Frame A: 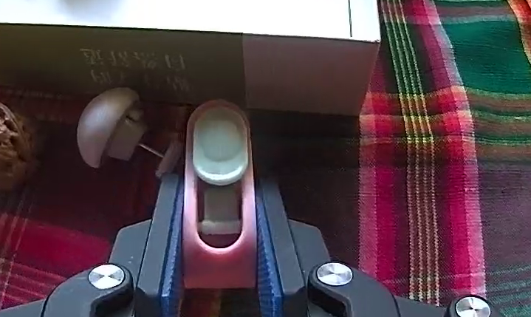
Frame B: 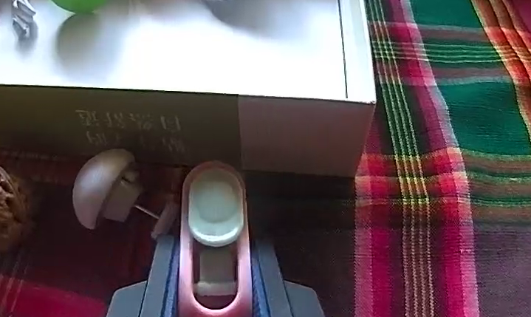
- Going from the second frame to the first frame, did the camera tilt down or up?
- Down.
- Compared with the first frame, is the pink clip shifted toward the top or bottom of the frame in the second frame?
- Bottom.
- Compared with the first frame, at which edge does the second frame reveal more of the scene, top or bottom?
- Top.
